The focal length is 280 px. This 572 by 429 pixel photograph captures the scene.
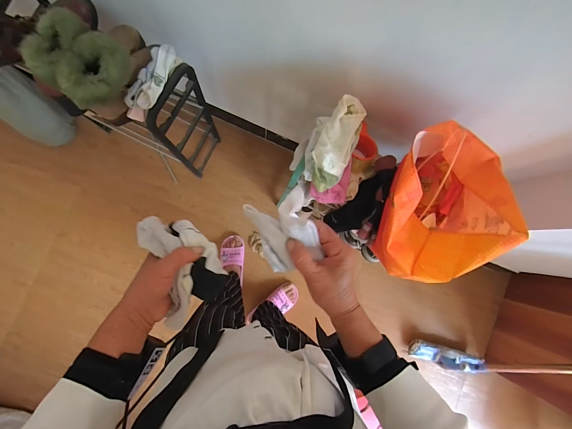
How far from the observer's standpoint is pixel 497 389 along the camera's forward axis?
1135 millimetres

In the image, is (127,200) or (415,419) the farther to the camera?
(127,200)

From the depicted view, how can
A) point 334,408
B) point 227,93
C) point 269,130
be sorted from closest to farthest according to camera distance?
point 334,408
point 227,93
point 269,130

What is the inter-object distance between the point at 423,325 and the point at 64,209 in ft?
5.122

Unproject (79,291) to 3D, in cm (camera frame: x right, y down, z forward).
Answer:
(-82.3, 30.7, 110.9)

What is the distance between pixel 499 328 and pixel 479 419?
42.7cm

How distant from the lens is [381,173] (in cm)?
68.4

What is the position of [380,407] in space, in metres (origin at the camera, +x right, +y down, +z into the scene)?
(0.103, 0.210, 0.303)

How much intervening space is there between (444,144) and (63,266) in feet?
4.501

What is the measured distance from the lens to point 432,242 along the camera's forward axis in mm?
591

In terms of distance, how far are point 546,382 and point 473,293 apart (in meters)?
0.342

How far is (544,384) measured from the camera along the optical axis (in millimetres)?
944

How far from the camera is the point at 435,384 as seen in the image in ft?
3.817

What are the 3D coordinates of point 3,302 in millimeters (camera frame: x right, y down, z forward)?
(-1080, 335, 1062)

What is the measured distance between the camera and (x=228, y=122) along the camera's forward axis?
113.2cm

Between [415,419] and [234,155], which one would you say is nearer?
[415,419]

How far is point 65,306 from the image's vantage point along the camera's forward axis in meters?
1.097

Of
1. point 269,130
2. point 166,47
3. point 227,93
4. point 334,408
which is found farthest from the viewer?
point 269,130

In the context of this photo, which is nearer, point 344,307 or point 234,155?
point 344,307

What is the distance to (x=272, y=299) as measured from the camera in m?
1.081

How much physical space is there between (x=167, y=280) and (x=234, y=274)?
2.414 ft

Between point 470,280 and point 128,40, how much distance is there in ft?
4.669

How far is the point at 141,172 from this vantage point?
3.789ft
